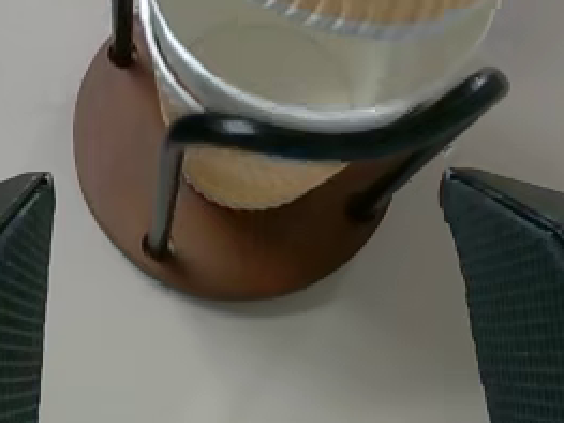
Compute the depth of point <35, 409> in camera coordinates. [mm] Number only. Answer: 87
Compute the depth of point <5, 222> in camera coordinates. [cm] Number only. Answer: 8.1
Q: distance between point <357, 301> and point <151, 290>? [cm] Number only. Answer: 6.5
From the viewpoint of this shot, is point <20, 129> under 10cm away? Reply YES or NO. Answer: NO
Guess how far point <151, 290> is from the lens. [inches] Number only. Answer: 10.4
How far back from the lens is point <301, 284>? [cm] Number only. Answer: 26.2
